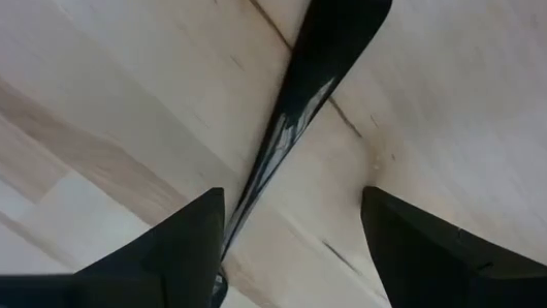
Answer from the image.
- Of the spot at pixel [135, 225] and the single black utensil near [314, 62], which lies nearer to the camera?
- That would be the single black utensil near [314, 62].
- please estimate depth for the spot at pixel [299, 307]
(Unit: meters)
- Roughly 0.137 meters from the viewpoint.
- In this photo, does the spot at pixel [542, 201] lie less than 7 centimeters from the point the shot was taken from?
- no
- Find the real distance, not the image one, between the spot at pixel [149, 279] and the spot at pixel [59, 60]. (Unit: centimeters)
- It's about 6.4 centimeters.
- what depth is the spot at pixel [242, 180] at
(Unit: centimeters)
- It's 10.2 centimeters away.
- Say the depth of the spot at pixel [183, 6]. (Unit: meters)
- The camera is 0.075 meters from the spot at pixel [183, 6].
